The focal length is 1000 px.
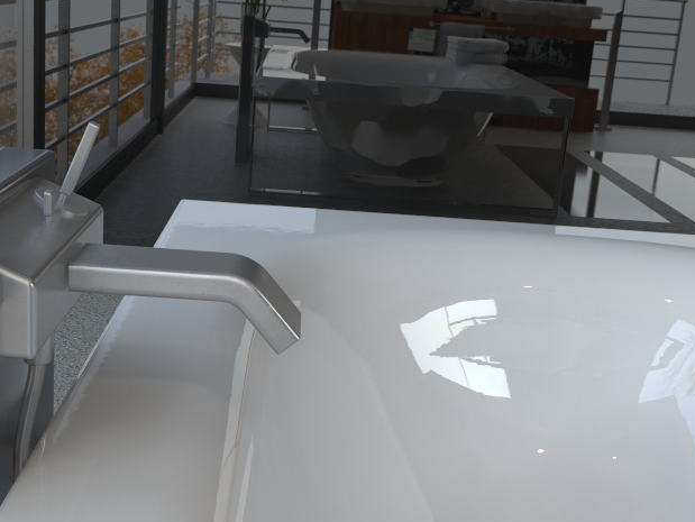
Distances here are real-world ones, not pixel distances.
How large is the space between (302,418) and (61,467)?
561 mm

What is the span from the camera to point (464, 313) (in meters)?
1.65

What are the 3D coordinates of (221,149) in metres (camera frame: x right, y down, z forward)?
(-0.38, -0.33, 2.96)

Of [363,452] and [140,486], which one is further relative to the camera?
[363,452]

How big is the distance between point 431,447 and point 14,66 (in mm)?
4732

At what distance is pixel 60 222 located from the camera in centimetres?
88

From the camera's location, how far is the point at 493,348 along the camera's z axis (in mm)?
1669

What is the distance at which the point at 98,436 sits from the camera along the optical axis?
880mm

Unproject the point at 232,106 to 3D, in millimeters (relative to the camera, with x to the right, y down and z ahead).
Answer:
(-339, -459, 2924)

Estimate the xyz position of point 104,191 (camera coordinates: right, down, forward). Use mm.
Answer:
(-734, -210, 2980)

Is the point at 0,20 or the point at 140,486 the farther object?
the point at 0,20

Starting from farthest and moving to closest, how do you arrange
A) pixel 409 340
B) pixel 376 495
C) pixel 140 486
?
pixel 409 340
pixel 376 495
pixel 140 486

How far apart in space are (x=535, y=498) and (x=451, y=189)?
1.51 metres

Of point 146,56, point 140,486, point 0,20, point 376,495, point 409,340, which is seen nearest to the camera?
point 140,486

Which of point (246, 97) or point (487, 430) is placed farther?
point (246, 97)

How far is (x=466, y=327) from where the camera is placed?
166 cm

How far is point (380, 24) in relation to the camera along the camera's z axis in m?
2.87

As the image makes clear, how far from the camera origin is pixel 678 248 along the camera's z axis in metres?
1.74

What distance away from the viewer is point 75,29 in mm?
2846

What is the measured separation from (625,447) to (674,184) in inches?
61.6

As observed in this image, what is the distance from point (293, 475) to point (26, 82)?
200 centimetres

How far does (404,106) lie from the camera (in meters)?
2.94

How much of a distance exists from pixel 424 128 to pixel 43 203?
2.14 m
